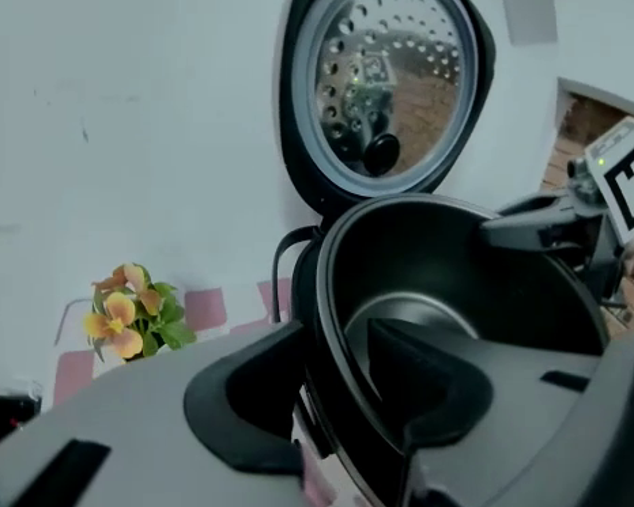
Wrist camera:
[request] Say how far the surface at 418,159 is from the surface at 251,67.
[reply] 23.2 centimeters
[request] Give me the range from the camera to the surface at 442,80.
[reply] 14.9 centimeters
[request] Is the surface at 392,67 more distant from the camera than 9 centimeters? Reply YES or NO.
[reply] YES
